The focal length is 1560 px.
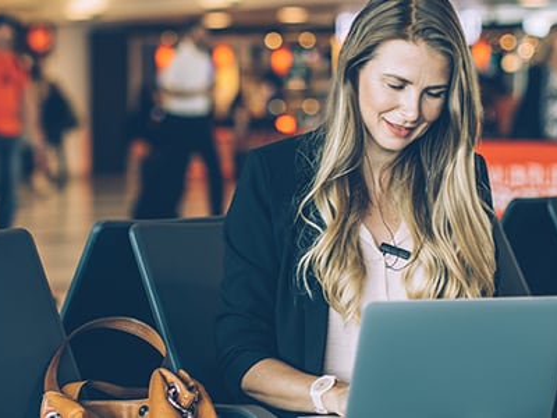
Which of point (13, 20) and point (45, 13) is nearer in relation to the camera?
point (13, 20)

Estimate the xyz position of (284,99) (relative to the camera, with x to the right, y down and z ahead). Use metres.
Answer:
(0.10, -1.76, 25.24)

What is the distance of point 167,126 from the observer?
11.3 m

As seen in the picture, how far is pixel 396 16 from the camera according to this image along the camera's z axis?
259cm

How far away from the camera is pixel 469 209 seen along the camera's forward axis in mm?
2753

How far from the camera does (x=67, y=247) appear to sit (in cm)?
1112

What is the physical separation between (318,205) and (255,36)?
76.2ft

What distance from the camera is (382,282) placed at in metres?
2.72

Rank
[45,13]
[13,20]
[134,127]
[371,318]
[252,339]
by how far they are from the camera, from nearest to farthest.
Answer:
1. [371,318]
2. [252,339]
3. [13,20]
4. [134,127]
5. [45,13]

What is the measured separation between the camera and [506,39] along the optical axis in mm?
19510

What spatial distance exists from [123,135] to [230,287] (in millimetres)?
23588

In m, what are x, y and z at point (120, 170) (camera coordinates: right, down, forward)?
(-2.69, -0.65, 26.58)

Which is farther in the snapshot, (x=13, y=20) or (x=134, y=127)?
(x=134, y=127)

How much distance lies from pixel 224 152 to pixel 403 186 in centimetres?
2147

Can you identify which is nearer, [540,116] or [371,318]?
[371,318]

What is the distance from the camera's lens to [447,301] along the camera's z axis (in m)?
2.09

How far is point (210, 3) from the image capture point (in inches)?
868

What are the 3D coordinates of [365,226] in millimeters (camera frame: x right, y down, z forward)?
(152, 30, 2745)

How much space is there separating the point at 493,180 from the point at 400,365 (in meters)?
9.84

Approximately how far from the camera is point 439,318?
6.82 ft

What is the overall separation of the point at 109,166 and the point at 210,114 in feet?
50.2

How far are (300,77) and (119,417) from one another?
917 inches

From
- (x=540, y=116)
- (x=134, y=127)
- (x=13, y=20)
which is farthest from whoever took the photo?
(x=134, y=127)
